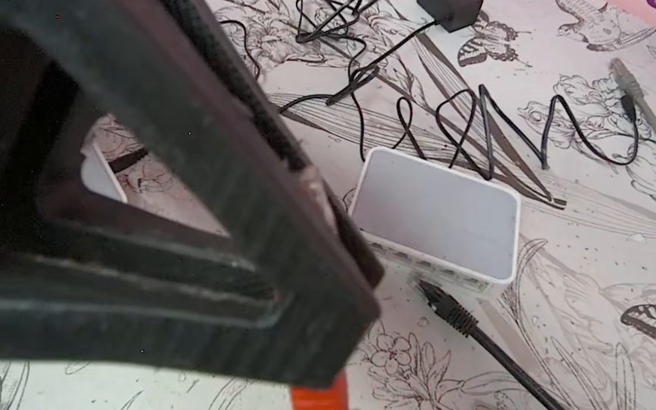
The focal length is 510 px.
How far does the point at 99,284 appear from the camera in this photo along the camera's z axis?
7.5 centimetres

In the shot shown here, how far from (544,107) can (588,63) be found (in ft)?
0.27

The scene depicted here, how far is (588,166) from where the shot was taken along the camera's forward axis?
0.39m

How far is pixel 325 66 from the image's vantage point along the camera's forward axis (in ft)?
1.36

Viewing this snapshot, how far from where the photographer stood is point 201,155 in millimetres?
64

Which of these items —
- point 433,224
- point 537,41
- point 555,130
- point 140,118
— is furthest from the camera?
point 537,41

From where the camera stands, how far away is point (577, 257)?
1.128ft

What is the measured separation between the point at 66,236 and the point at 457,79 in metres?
0.38

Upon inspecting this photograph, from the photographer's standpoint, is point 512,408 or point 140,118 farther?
point 512,408

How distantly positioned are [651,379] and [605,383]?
2.9 cm

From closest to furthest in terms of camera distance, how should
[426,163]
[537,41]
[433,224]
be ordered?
[433,224]
[426,163]
[537,41]

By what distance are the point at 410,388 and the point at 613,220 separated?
0.20 metres

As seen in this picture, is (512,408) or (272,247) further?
(512,408)

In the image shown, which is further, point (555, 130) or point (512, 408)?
point (555, 130)

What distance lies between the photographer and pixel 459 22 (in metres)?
0.46

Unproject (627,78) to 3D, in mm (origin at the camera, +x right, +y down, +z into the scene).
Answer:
(257, -103, 436)

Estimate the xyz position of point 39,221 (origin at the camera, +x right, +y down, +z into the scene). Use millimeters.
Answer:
(-52, 3, 92)

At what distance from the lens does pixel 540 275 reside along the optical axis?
33.2 centimetres

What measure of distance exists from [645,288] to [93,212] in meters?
0.35

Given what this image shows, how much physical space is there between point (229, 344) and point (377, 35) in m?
0.41

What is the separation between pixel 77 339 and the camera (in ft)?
0.23

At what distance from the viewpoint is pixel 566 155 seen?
0.39 metres

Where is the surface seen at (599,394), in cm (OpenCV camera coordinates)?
(15.1, 9.7, 29.6)
